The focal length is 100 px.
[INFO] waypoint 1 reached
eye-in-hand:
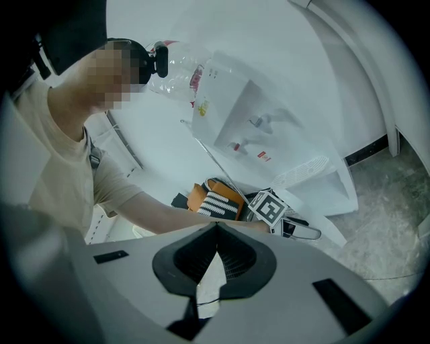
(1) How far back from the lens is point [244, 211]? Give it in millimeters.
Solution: 1188 millimeters
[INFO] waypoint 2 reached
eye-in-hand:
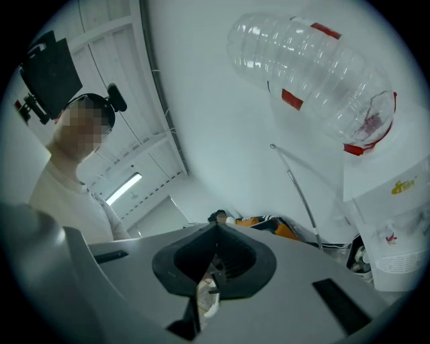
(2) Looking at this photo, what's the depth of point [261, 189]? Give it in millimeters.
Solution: 879 millimeters
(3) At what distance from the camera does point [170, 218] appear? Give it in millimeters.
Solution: 2984 millimeters
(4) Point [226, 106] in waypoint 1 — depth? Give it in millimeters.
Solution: 224 millimeters
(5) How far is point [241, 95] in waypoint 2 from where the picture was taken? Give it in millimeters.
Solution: 483 millimeters
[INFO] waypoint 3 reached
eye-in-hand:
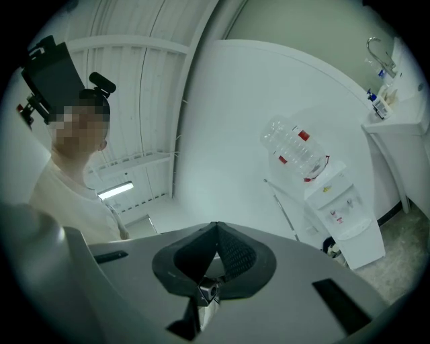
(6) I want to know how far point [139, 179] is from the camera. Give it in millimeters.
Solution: 2091 millimeters
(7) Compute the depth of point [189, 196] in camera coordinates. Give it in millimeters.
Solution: 2351 millimeters
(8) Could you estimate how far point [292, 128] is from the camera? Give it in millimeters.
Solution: 484 millimeters
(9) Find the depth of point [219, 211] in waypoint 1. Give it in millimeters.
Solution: 945 millimeters
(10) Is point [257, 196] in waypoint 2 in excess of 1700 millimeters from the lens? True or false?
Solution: false
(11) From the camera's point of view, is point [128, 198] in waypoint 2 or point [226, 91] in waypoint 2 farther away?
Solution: point [128, 198] in waypoint 2
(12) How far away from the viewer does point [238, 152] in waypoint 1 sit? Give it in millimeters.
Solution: 330 millimeters
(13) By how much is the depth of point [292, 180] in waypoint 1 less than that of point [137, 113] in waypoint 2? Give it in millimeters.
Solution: 954 millimeters
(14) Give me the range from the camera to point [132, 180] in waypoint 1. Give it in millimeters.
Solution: 2836 millimeters
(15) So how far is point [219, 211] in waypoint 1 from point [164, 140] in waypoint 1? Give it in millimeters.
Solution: 1012 millimeters
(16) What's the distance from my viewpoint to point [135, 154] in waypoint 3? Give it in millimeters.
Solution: 1627 millimeters
